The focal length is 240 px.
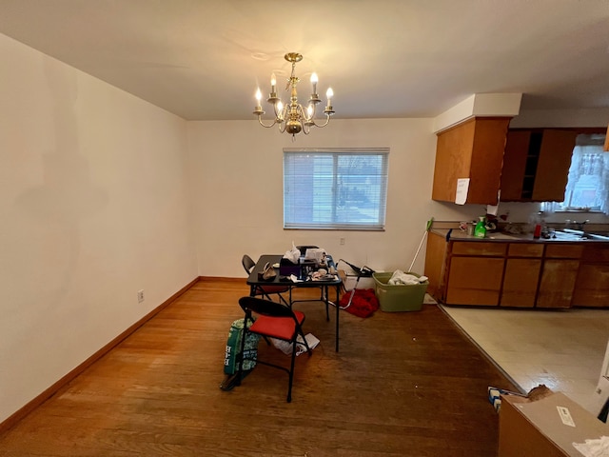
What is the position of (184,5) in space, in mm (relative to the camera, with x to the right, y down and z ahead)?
(-612, -1135, 1217)

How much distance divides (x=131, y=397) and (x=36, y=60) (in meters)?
2.46

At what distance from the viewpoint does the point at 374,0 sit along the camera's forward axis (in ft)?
3.84

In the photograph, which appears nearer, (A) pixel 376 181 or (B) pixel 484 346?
(B) pixel 484 346

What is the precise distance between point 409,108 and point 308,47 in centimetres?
180

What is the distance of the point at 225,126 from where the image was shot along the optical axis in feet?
11.4

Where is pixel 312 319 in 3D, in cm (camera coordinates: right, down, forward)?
(10, 107, 281)

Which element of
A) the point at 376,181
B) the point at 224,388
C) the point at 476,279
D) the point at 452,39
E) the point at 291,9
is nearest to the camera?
the point at 291,9

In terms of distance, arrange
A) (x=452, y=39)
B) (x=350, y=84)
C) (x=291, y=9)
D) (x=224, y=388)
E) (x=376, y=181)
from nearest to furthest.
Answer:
(x=291, y=9)
(x=452, y=39)
(x=224, y=388)
(x=350, y=84)
(x=376, y=181)

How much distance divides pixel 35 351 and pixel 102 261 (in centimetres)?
76

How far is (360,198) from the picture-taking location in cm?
358

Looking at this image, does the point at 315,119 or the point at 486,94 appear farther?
the point at 315,119

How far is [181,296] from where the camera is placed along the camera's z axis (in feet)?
10.9

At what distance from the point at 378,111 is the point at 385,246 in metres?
1.86

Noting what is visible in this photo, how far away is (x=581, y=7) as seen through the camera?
1195 mm

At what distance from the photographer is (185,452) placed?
1.39 metres

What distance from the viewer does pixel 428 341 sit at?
2.40 m

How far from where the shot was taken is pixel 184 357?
2.15 metres

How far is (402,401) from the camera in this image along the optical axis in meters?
1.73

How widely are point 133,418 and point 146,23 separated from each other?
244cm

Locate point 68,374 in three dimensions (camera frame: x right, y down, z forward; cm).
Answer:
(-185, 114, 187)

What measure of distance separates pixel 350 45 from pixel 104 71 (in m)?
1.99

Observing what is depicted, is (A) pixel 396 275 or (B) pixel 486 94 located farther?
(A) pixel 396 275
